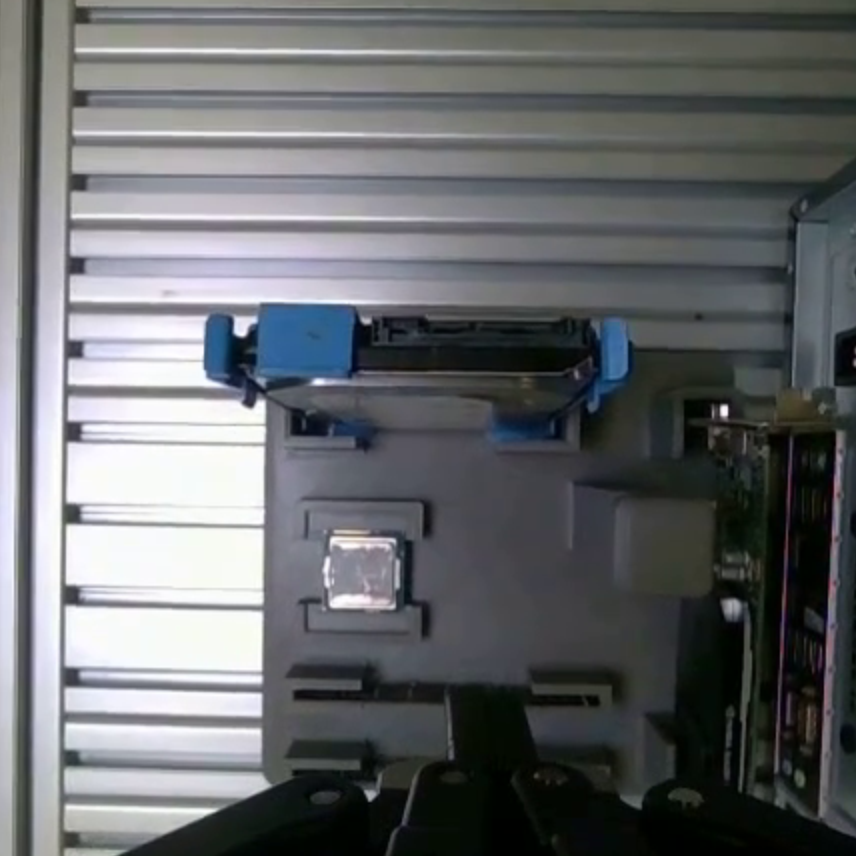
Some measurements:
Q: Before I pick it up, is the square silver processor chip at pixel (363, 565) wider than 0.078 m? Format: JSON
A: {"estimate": false}
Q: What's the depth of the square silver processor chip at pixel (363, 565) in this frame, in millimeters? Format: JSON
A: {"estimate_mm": 355}
